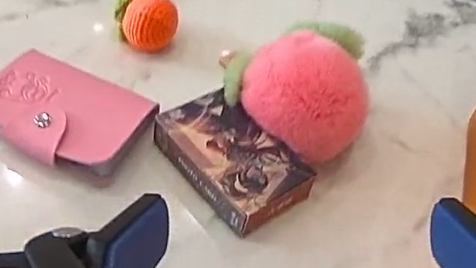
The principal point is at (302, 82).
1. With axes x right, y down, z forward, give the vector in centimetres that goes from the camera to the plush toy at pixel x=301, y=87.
(0.0, 0.7, 32.5)
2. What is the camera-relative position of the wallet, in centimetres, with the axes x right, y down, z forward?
(-14.4, 2.1, 30.9)
